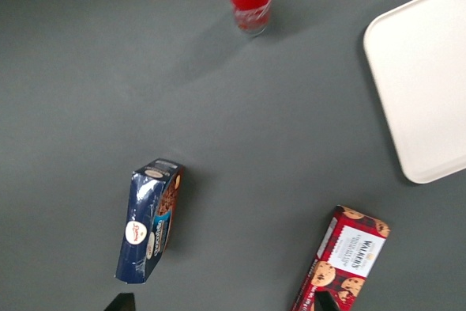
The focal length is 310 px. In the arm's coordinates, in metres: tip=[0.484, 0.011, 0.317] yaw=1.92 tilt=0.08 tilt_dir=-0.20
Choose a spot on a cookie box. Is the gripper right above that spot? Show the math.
Cookie box: at (149, 221)
Where the gripper would land: (243, 180)
Gap right in the image ≈ -0.117 m
Gap up in the image ≈ -0.034 m
Image right, in the arm's axes = (cos(yaw), sin(yaw)) = (cos(1.92), sin(1.92)) = (-0.342, 0.940)
Image up, in the arm's axes = (-sin(yaw), cos(yaw)) = (-0.940, -0.342)
Move = gap right * image right + gap up * image up = -0.117 * (-0.342, 0.940) + (-0.034) * (-0.940, -0.342) = (0.072, -0.098) m
Goal = tip + move = (0.484, 0.011) + (0.072, -0.098) = (0.556, -0.087) m
Distance to move = sqrt(0.072^2 + (-0.098)^2) = 0.122 m
Lined up (within 0.02 m)? 0.122 >= 0.02, so no
